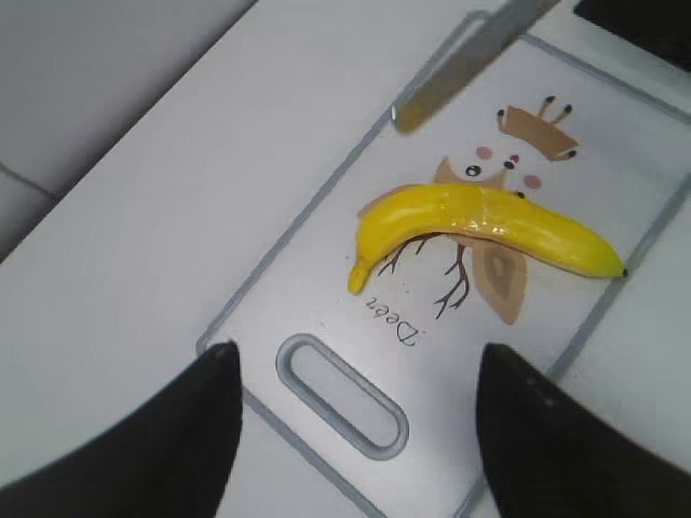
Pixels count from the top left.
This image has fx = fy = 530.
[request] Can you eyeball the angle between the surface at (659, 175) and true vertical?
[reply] 89 degrees
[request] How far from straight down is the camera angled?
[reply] 18 degrees
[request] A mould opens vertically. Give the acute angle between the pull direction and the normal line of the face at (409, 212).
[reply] 8 degrees
